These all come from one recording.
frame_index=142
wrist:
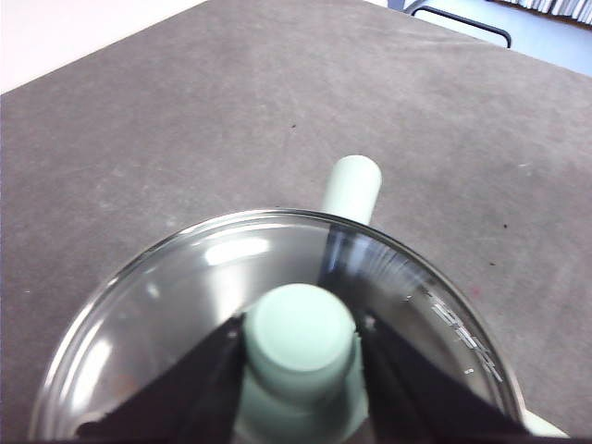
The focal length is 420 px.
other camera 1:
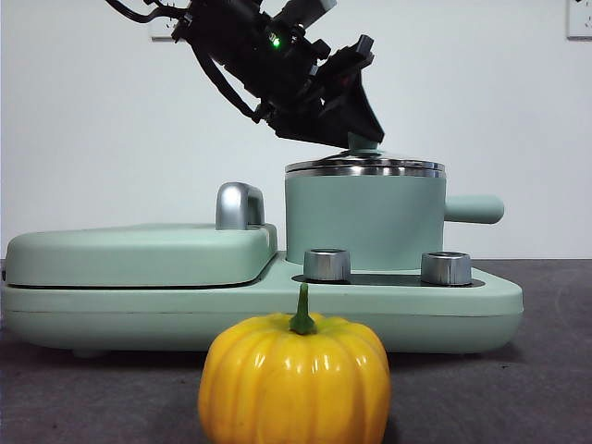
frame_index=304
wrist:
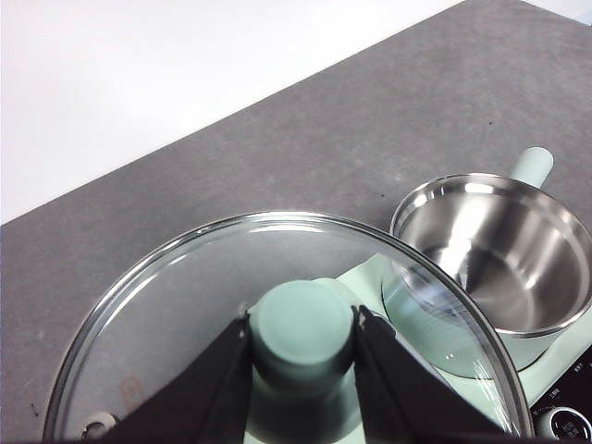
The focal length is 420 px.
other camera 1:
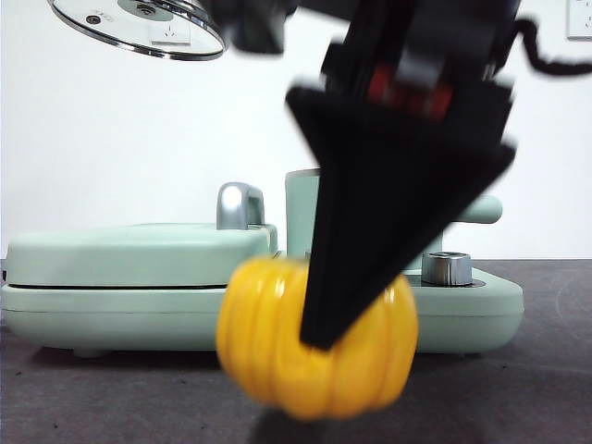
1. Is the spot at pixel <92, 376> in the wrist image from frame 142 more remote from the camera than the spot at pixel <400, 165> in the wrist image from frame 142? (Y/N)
N.
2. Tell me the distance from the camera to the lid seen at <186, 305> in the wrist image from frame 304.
16.6 cm.
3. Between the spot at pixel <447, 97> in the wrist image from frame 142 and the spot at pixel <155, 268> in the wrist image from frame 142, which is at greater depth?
The spot at pixel <447, 97> in the wrist image from frame 142.
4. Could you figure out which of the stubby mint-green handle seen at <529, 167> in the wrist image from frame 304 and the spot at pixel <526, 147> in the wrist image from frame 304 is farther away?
The spot at pixel <526, 147> in the wrist image from frame 304.
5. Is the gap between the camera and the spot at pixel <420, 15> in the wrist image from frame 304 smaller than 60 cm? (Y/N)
N.
